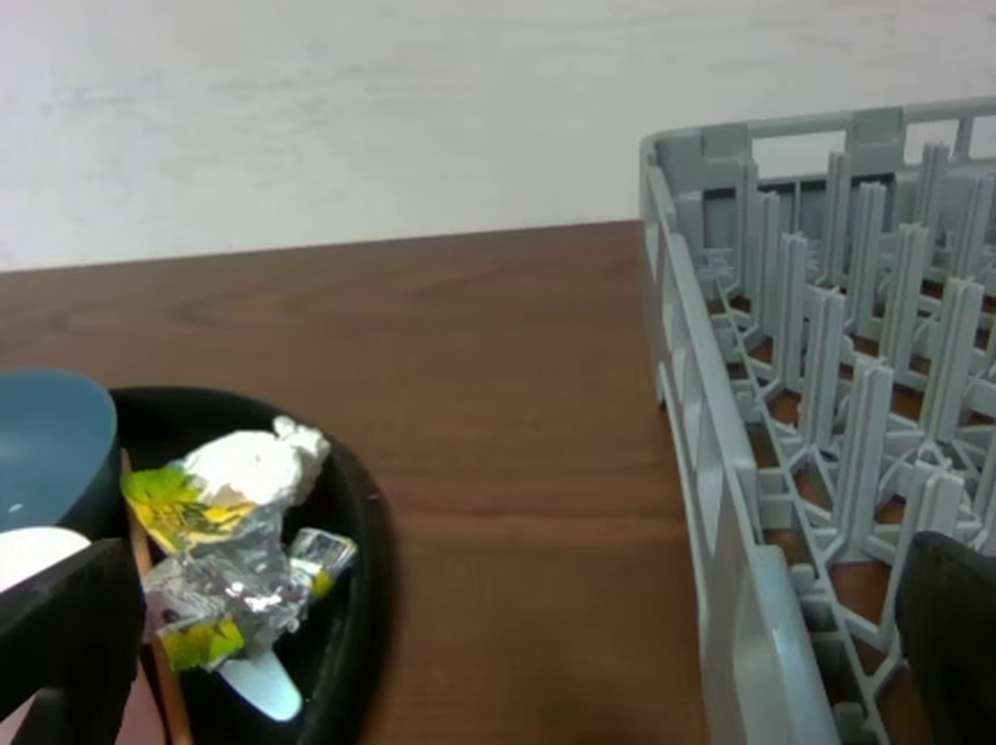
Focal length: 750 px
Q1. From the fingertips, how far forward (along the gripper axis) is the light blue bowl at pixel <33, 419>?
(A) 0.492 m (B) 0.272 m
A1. (B)

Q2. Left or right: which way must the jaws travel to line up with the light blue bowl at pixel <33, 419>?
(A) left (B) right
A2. (A)

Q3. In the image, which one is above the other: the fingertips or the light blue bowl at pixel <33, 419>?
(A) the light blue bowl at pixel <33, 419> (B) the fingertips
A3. (A)

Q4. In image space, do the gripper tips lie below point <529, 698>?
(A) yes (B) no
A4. (B)

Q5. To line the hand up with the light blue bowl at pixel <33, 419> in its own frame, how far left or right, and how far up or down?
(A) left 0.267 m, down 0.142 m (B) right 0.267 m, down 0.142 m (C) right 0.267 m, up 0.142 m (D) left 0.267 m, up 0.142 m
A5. (A)

